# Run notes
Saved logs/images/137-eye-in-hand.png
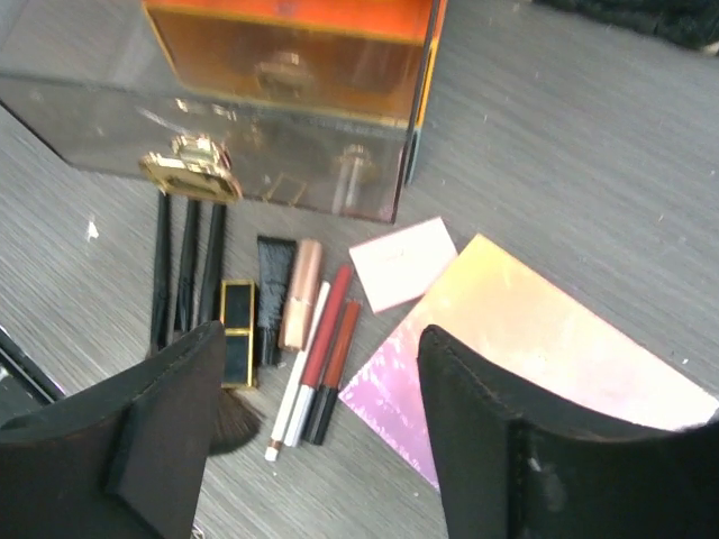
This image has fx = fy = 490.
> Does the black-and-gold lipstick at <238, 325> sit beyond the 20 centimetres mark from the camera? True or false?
True
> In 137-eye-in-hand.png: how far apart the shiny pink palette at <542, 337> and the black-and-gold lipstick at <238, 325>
Around 19.8 centimetres
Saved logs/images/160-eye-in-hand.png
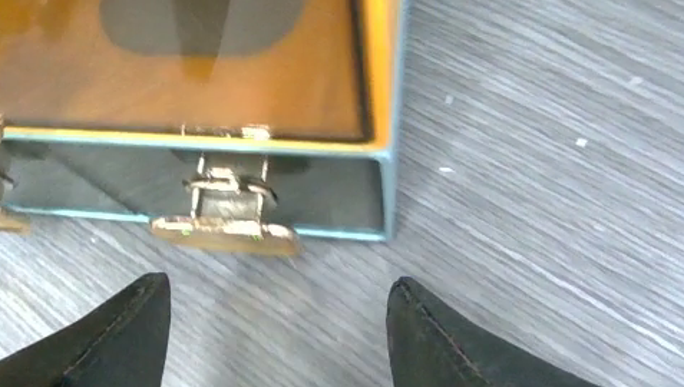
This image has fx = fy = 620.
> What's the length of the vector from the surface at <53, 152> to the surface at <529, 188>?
Around 13.7 centimetres
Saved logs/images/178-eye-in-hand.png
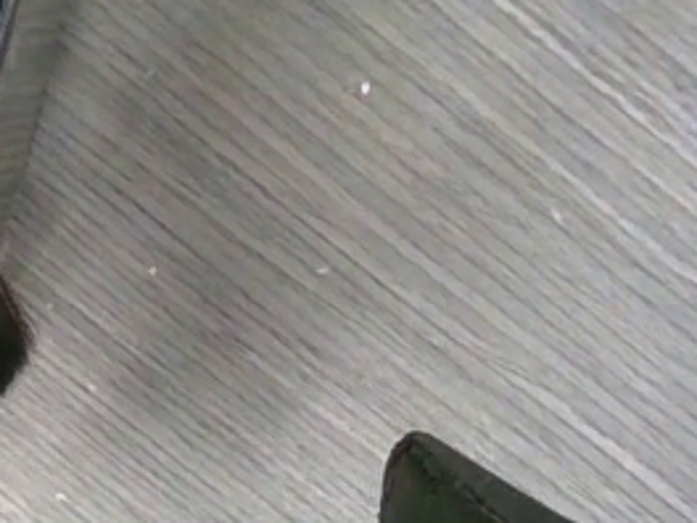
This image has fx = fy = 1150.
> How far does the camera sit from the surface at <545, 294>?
Around 23.3 centimetres
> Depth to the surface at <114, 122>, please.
Around 21.5 centimetres
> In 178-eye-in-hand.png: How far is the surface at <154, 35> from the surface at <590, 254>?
Around 9.4 centimetres
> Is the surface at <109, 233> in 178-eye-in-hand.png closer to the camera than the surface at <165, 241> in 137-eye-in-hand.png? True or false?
True
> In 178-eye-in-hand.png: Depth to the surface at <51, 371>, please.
Around 21.8 centimetres
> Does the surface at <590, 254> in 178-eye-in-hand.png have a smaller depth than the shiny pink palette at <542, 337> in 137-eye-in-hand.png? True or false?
True
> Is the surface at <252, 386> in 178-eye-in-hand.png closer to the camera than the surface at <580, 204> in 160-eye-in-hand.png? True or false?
False
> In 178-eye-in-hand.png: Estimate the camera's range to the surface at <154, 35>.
Around 21.5 centimetres
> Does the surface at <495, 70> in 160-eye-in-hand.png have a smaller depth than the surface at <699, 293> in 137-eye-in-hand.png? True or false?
True
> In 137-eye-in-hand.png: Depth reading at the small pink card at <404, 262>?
Around 35.4 centimetres
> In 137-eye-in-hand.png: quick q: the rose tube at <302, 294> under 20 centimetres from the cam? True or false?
False
